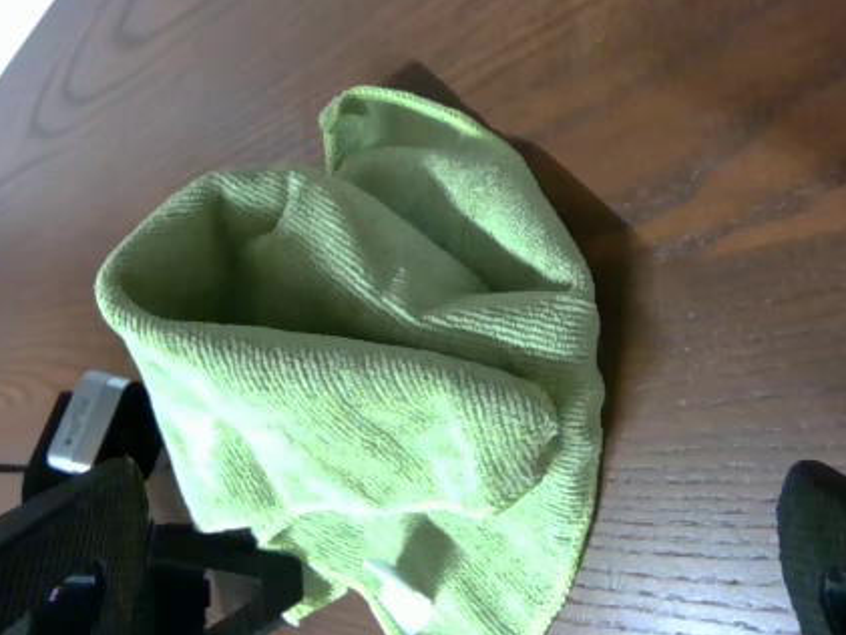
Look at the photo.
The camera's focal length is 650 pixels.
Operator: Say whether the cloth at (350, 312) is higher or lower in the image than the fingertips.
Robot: In the image, the cloth at (350, 312) appears higher than the fingertips.
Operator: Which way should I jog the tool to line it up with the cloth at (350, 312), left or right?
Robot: Looks like left.
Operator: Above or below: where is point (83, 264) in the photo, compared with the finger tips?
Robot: In the photo, point (83, 264) is above the finger tips.
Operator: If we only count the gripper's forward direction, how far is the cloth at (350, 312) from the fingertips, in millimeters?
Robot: Around 94 millimeters to go.
